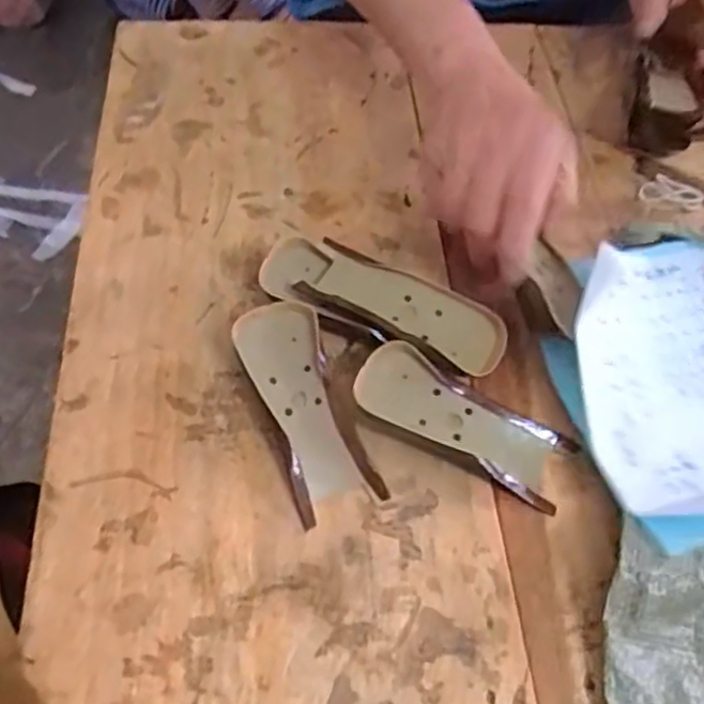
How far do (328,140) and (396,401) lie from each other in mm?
222

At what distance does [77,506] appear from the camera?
1.151ft

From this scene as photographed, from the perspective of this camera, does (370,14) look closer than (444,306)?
No

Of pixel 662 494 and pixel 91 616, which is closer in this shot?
pixel 91 616

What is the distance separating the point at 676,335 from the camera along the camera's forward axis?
431 millimetres

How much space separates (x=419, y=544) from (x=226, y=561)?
0.10 meters

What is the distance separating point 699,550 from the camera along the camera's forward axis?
330 mm

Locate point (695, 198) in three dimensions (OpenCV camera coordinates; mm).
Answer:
(253, -113, 513)

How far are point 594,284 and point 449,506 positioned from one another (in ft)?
0.49

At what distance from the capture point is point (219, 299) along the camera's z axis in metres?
0.43

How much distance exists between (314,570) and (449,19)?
0.36 metres

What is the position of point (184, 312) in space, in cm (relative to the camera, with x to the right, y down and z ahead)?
(-10.0, -2.3, 41.8)

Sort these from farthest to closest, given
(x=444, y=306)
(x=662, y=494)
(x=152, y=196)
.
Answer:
1. (x=152, y=196)
2. (x=444, y=306)
3. (x=662, y=494)

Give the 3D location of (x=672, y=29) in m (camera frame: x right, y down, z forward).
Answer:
(0.264, -0.265, 0.575)

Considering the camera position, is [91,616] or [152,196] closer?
[91,616]

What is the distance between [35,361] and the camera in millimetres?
1196

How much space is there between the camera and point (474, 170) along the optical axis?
1.313 feet

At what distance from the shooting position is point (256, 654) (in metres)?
0.32

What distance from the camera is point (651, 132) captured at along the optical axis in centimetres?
53.3

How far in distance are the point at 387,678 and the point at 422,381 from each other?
152mm

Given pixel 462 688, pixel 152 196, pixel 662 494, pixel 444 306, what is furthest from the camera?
pixel 152 196

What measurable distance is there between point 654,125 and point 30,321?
3.516 ft

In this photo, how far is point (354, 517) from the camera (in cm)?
36.3
